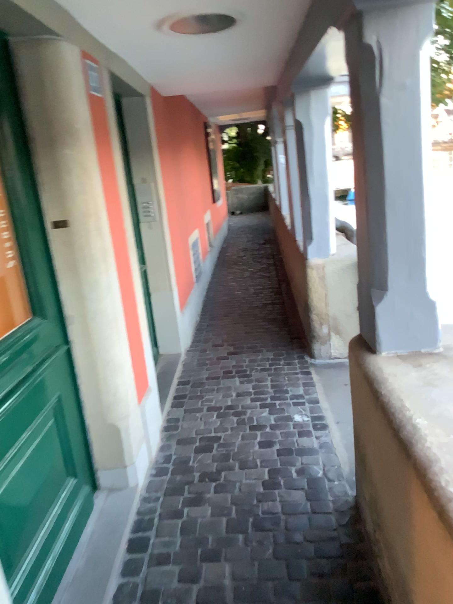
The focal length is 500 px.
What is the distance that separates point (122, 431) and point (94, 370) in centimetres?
32

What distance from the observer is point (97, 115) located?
7.36 feet

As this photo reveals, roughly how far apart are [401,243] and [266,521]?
124 cm

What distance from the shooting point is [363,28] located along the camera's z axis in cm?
154

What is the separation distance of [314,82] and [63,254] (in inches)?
76.6

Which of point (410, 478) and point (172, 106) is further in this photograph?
point (172, 106)

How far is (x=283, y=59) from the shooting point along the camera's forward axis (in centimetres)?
297

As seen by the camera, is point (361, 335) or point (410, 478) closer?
point (410, 478)

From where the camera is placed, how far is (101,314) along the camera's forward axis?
2.18 meters

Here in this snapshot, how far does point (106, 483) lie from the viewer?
2273mm

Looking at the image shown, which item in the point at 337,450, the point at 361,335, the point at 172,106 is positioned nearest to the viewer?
the point at 361,335

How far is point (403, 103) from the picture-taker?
5.09 ft

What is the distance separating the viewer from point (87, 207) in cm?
205

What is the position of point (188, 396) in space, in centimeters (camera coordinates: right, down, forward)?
(-24, 66, 328)

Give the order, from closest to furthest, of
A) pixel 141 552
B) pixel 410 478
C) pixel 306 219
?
1. pixel 410 478
2. pixel 141 552
3. pixel 306 219

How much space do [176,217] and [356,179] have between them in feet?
8.71

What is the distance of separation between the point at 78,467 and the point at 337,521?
3.59 feet

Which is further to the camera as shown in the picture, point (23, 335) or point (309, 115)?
point (309, 115)

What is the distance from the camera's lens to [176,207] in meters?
4.19

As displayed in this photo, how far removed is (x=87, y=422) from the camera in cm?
224

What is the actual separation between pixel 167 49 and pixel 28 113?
0.99 m

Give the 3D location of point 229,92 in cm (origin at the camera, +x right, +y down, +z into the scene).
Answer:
(3, -162, 398)

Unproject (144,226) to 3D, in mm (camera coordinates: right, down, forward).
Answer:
(-572, -483, 3508)
